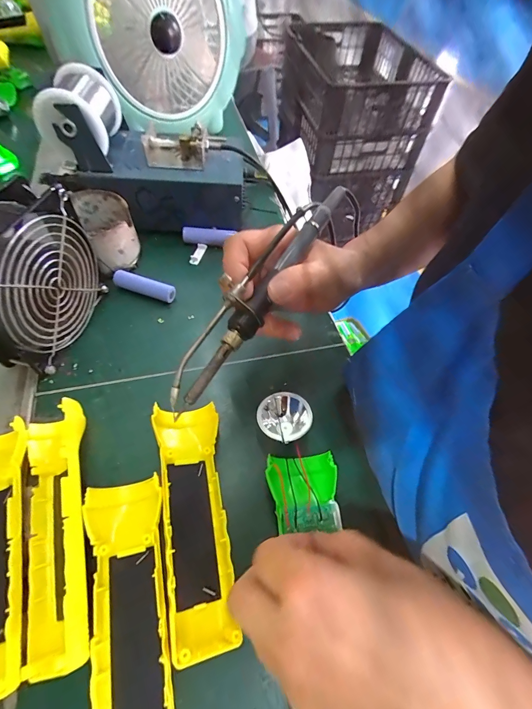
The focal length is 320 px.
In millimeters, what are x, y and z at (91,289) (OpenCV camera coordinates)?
(-172, -63, 315)

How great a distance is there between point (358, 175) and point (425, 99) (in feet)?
0.94

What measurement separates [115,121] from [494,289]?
42.1 centimetres

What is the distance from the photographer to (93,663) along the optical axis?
0.570 feet

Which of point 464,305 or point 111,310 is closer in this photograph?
point 464,305

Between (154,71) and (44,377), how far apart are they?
47.8cm

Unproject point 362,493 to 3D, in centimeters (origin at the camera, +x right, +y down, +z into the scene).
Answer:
(7.8, 11.3, 25.7)

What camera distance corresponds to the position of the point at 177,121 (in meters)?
0.51

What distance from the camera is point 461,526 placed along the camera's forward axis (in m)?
0.13

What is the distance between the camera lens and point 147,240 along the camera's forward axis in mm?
416

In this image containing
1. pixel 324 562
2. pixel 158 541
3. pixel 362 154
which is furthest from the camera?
pixel 362 154

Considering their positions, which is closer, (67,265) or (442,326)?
(442,326)

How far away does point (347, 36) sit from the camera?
139.2cm

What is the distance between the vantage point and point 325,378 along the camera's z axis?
1.058 feet

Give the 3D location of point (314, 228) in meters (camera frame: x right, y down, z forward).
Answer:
(0.036, -0.093, 0.244)

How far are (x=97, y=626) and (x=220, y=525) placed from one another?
3.51 inches

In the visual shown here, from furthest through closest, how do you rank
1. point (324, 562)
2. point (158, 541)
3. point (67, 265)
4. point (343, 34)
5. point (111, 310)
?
point (343, 34), point (111, 310), point (67, 265), point (158, 541), point (324, 562)

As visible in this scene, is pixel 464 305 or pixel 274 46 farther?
pixel 274 46

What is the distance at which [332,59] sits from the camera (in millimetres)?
1387

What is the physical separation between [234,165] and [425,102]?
42.97 inches

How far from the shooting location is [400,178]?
128.3 centimetres

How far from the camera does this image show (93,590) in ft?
0.63

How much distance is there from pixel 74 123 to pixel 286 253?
0.26 metres
